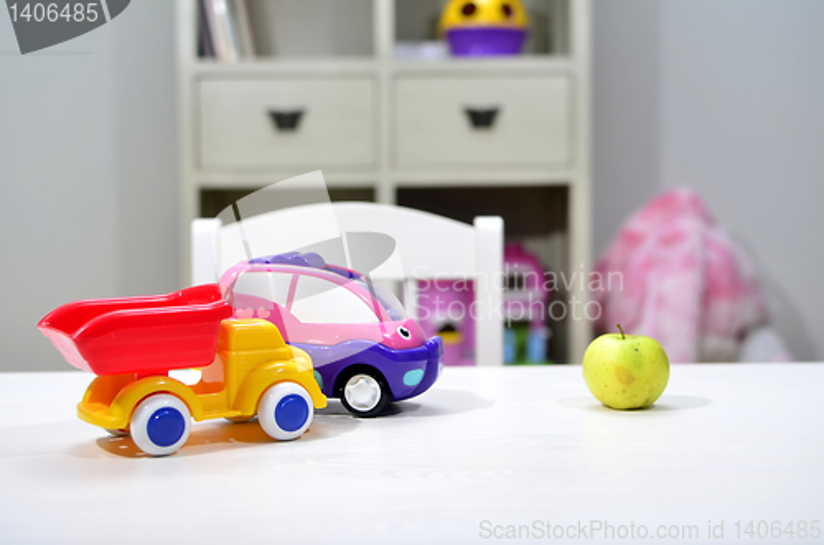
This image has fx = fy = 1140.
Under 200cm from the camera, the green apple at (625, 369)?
Yes.
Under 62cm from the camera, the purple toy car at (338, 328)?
No.
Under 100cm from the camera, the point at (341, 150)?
No.
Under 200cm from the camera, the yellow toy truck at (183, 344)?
Yes.
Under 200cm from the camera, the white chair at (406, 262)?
Yes.
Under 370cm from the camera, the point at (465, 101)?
Yes.
